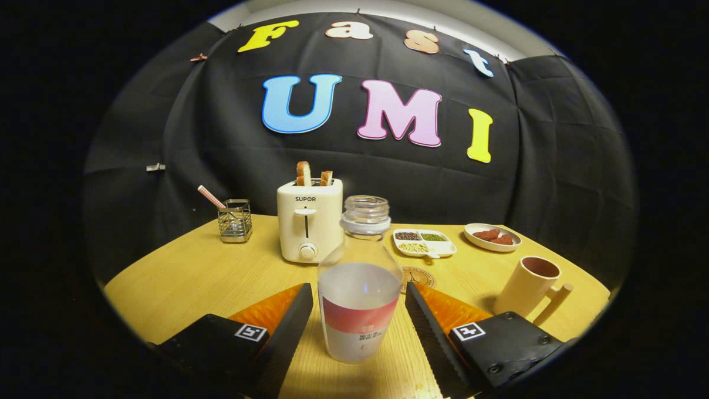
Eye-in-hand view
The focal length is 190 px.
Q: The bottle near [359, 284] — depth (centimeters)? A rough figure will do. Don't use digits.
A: Ten centimetres.
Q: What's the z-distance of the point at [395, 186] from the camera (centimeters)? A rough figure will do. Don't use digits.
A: Seventy-one centimetres.
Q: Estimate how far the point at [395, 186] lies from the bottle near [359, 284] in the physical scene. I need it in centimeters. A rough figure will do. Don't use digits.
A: Sixty-four centimetres.
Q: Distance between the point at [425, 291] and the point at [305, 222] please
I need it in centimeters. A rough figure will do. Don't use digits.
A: Twenty-four centimetres.
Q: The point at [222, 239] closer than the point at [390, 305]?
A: Nope.
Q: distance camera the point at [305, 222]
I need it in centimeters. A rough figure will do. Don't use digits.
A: Thirty-one centimetres.
